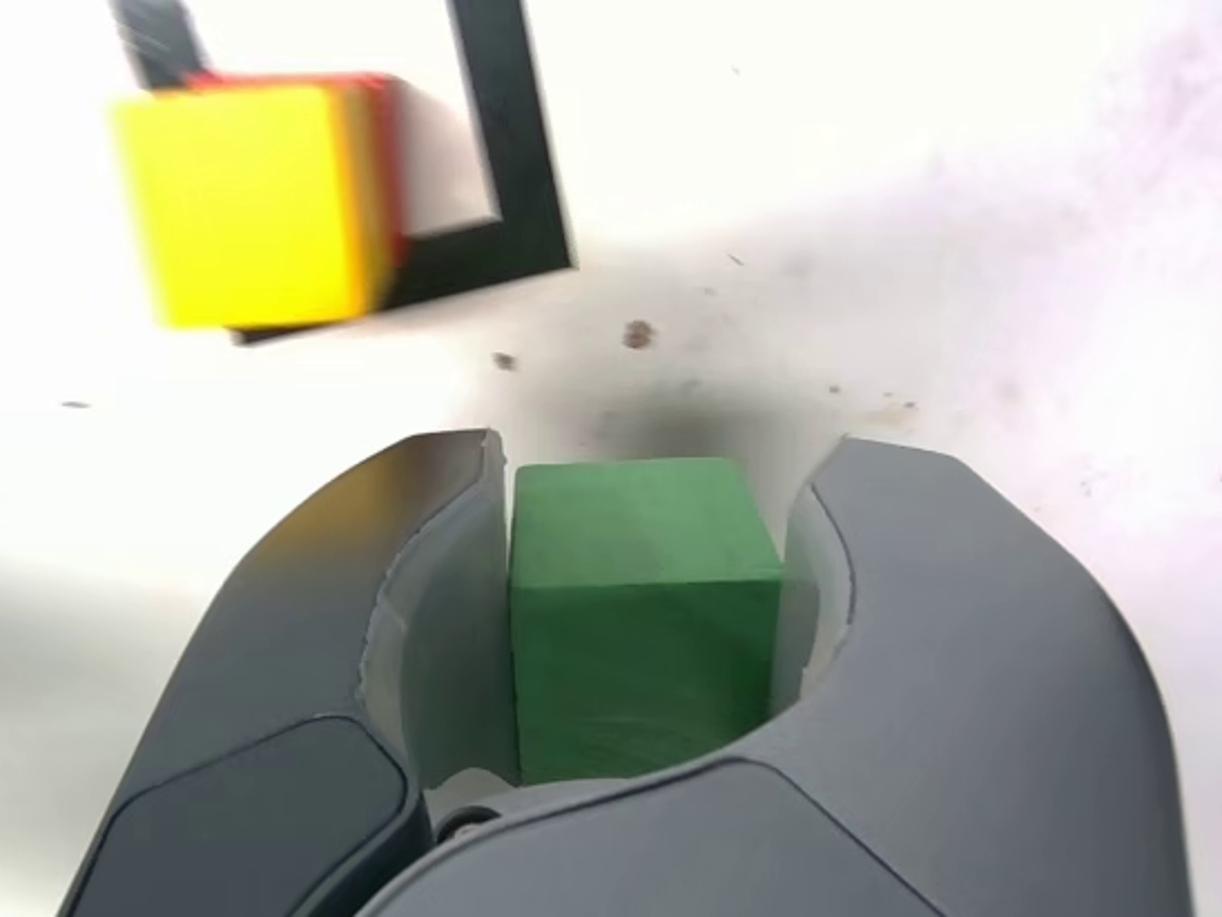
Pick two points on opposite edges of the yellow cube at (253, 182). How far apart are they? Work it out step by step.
Real size ≈ 4.0 cm
Edge pixels: (241, 87), (271, 324)
Size in pixels = √((271 - 241)² + (324 - 87)²) = 239 px
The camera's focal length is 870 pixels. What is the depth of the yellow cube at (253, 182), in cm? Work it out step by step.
Depth = focal length × real size / size in pixels = 870 × 4.0 / 239 = 14.6 cm
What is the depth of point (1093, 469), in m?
0.266
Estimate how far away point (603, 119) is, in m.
0.222
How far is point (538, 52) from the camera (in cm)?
21.5
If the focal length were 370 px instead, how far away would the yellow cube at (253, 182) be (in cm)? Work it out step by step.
Depth = focal length × real size / size in pixels = 370 × 4.0 / 239 = 6.2 cm
